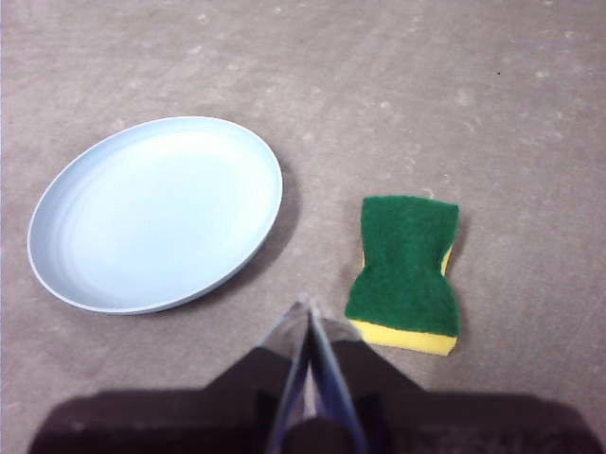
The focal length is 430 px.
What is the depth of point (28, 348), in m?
0.30
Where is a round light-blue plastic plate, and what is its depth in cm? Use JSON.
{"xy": [156, 213], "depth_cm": 35.9}
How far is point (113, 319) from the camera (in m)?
0.31
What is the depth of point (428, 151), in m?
0.38
